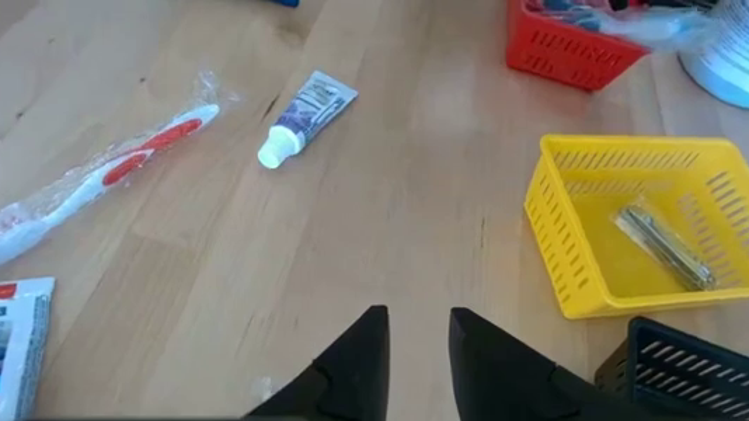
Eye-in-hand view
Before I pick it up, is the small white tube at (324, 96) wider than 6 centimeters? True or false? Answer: false
